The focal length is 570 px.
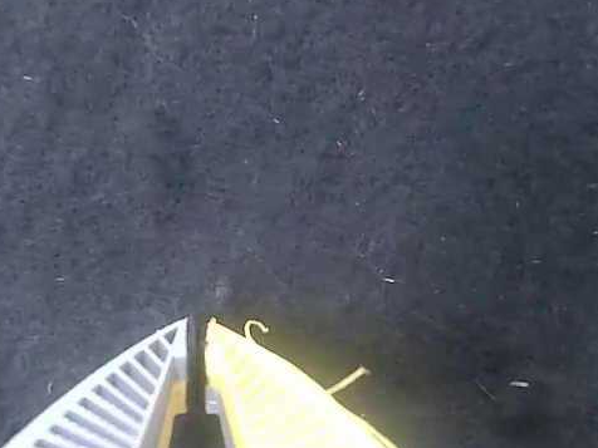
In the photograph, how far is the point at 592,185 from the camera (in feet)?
0.483

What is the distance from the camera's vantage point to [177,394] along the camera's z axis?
0.107 metres

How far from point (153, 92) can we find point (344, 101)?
4.5cm

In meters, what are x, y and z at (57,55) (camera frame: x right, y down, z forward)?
(-0.056, -0.039, 0.130)

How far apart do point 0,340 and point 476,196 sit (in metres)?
0.116

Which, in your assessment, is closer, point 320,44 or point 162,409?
point 162,409

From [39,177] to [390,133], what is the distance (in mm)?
83

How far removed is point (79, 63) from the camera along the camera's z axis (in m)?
0.131

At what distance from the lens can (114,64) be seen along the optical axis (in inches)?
5.20

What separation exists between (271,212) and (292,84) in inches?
1.22

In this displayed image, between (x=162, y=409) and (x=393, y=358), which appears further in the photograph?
(x=393, y=358)

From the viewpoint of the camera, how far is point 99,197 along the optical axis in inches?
5.07

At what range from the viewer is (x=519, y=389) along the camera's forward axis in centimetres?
14.0

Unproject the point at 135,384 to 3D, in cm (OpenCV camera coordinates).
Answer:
(-2.9, 2.8, 9.7)

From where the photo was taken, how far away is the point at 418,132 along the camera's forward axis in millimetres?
141

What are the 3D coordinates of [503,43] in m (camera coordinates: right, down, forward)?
(0.050, -0.044, 0.146)

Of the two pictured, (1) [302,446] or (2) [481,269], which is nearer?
(1) [302,446]

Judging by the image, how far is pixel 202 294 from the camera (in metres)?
0.130

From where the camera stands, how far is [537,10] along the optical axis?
148 millimetres

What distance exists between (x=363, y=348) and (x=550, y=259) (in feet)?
0.167

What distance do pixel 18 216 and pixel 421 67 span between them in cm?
10.1
